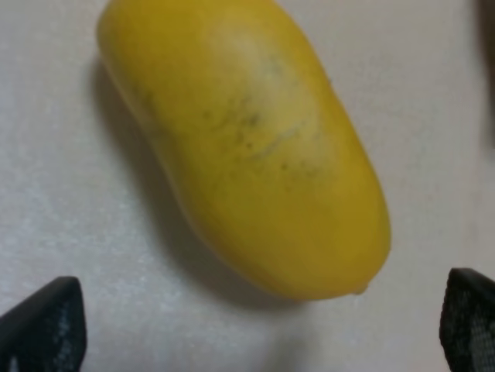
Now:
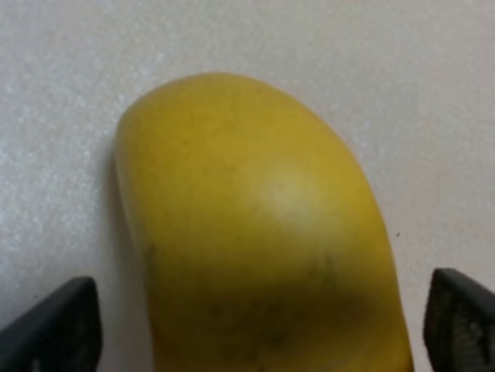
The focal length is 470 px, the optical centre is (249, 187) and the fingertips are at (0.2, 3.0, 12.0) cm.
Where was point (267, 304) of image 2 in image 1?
[239, 98]
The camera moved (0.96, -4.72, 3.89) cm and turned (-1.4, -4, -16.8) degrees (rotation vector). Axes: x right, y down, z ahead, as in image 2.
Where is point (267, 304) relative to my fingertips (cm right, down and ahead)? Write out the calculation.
In image 1: (239, 98)
Lens distortion: small
Corrected for the turn = (239, 98) rotated by (1.4, 4, 16.8) degrees = (299, 92)
Disparity in y = 92 - 304 = -212 px
Pixels from centre = 92 - 187 = -95 px
Depth = (focal length · move down - pixels from centre · move ahead) / disparity = (470 · (-4.72) - (-95) · 3.89) / (-212) = (-2218.4 - (-369.55)) / (-212) = -1848.85 / (-212) = 8.7 cm
Right of the camera = (x - centre x) · depth / focal length = (267 - 249) · 8.7 / 470 = 0.3 cm
Down from the camera = (y - centre y) · depth / focal length = (304 - 187) · 8.7 / 470 = 2.2 cm
Offset = (right, down, depth) - fingertips = (0.3, 2.2, 8.7) - (0.2, 3.0, 12.0) = (0.1, -0.8, -3.3) cm
If I closed now, would that point be between the fingertips? no
